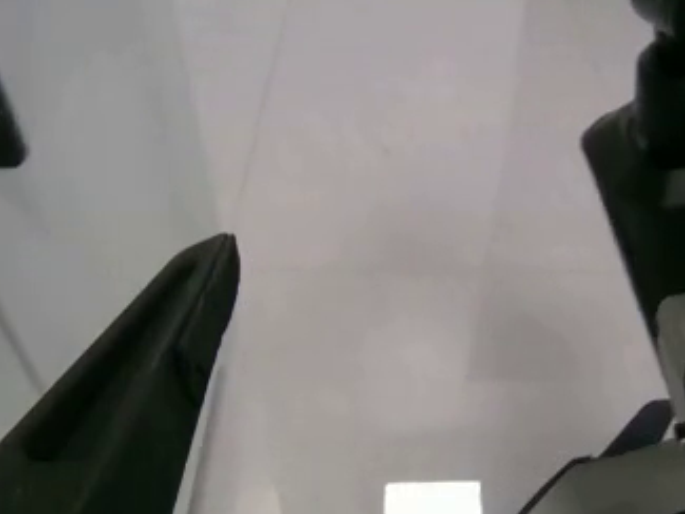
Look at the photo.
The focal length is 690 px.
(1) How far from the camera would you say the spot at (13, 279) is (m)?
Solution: Around 0.402 m.
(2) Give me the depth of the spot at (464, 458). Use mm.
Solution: Around 852 mm.
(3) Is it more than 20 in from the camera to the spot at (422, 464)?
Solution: Yes.
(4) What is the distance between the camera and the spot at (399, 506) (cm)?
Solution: Around 81.0 cm.
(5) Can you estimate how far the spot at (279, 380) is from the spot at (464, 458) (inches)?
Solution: Around 10.8 in.
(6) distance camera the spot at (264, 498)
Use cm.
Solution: Around 83.8 cm.
